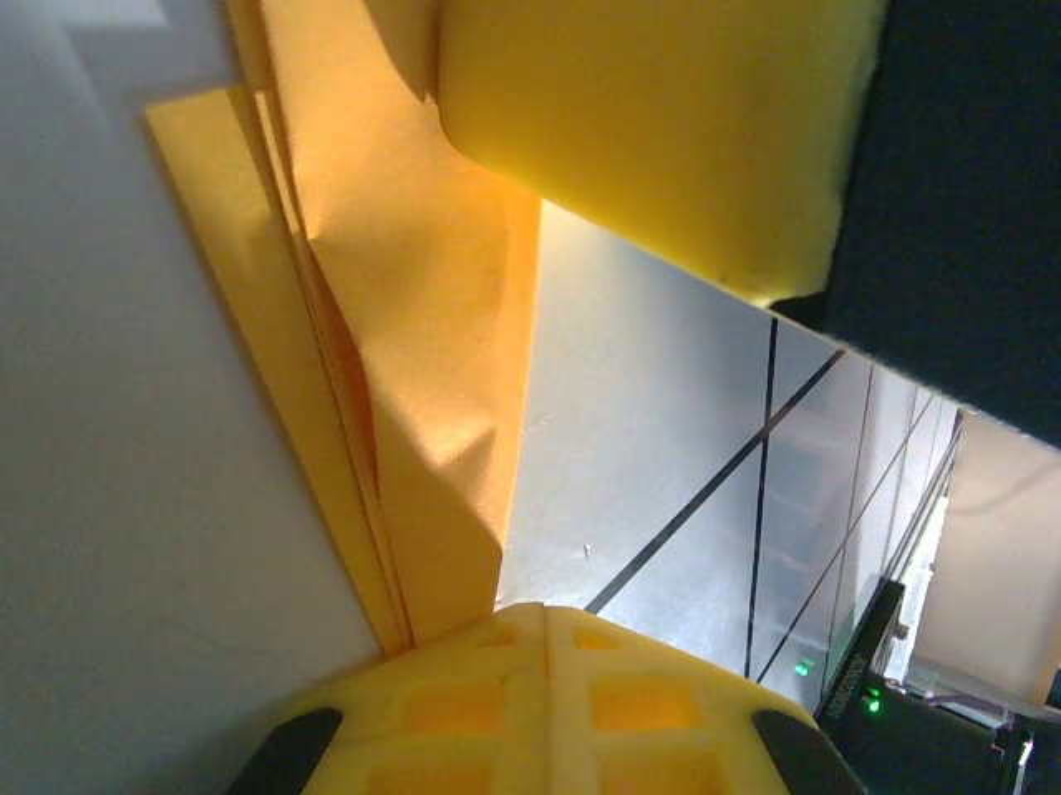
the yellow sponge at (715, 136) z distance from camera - 46 millimeters
